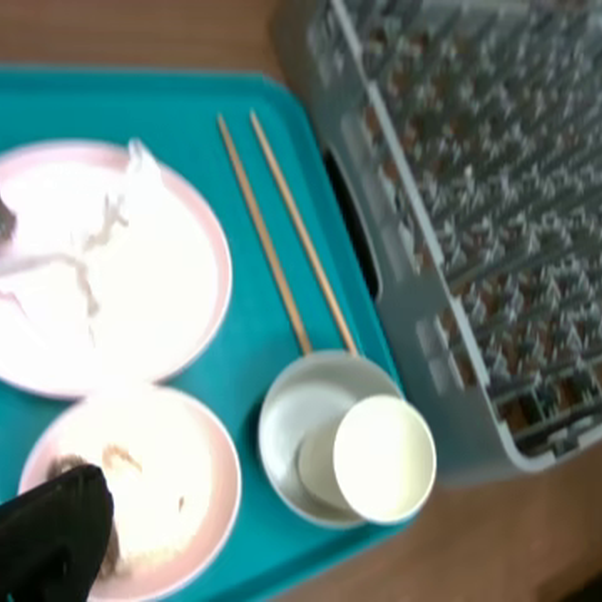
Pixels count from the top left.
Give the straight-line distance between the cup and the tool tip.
Approximately 10.2 inches.

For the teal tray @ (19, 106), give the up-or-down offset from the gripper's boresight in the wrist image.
Up 1.1 inches.

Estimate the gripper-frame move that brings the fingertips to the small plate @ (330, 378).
Left 1.2 inches; down 6.6 inches; forward 11.2 inches.

